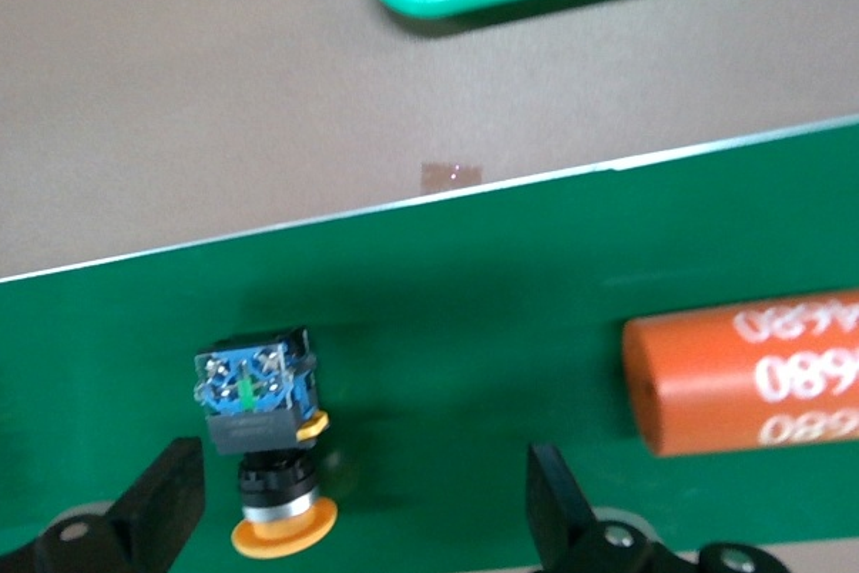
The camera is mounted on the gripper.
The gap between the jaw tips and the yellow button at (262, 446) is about 4.6 cm.
